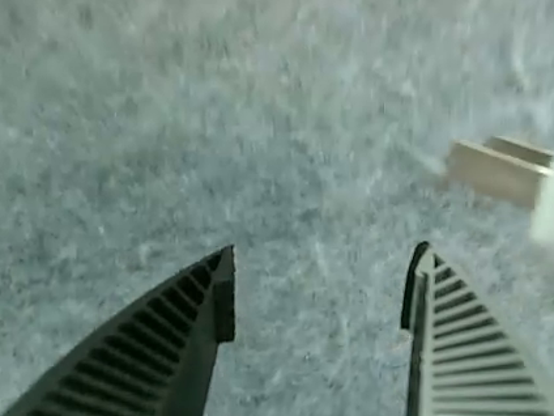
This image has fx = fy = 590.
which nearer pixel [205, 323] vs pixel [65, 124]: pixel [205, 323]
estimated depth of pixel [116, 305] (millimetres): 185
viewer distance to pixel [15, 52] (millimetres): 194
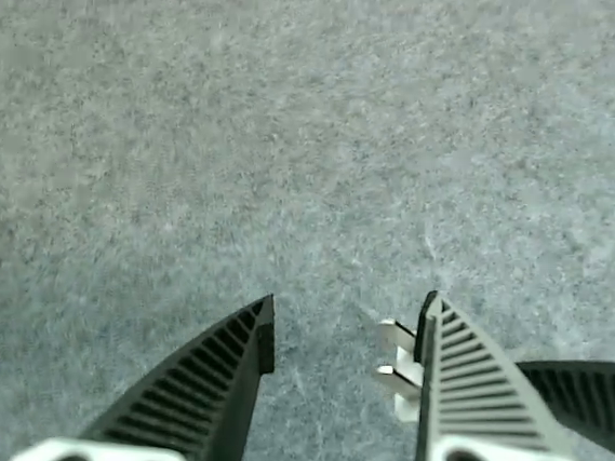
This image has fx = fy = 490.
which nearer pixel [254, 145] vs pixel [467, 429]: pixel [467, 429]
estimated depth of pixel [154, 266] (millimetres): 232
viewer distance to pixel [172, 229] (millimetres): 237
